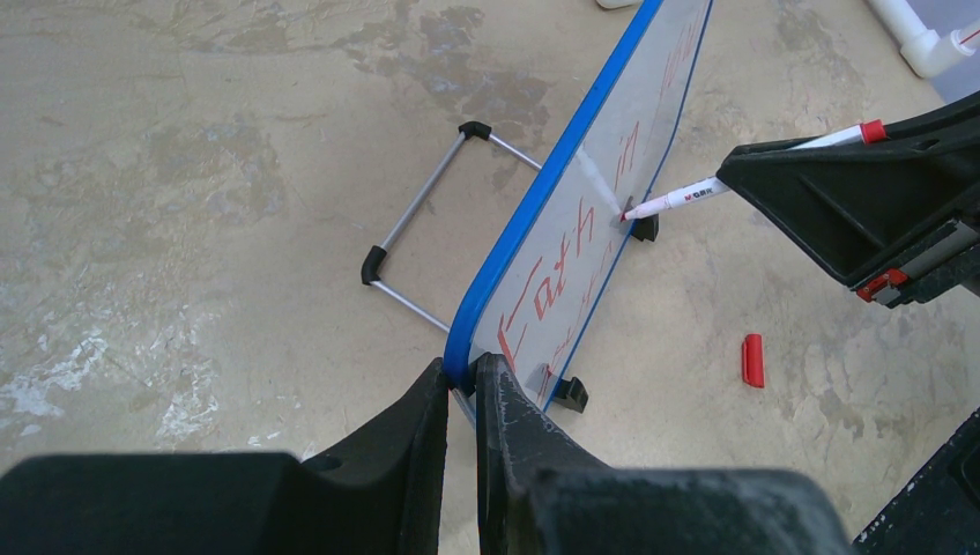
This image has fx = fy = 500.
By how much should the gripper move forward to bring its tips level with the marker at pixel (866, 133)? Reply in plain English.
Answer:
Something like 120 mm.
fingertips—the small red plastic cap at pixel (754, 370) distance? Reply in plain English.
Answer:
I estimate 317 mm.
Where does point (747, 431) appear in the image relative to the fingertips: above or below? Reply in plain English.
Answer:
Point (747, 431) appears below the fingertips in the image.
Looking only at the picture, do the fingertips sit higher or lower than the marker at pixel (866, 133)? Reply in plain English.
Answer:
The fingertips are lower in the picture.
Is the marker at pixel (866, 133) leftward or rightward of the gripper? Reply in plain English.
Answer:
The answer is right.
